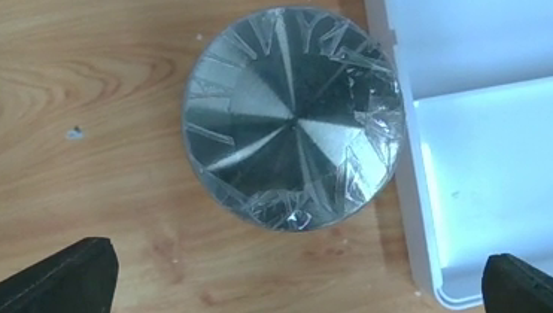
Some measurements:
Question: For this image, determine the depth of the spot at (512, 280). Answer in millimetres. Leave out the unit.
Answer: 127

Question: Now find how far the spot at (525, 12) is from the spot at (258, 27). Answer in millimetres. Leave out the unit.
Answer: 222

Question: Has the spot at (501, 234) got more than 200 millimetres of space between it and the camera? Yes or no?
Answer: Yes.

Question: Depth estimate for the spot at (258, 27), please. Answer in millimetres. Leave out the unit.
Answer: 194

Question: Along the viewing direction, how far away is the spot at (525, 12) (millimetres)? Leave out the unit.
Answer: 358

Question: does the spot at (75, 133) exceed 440 millimetres in distance from the camera
Yes or no?
Answer: No.

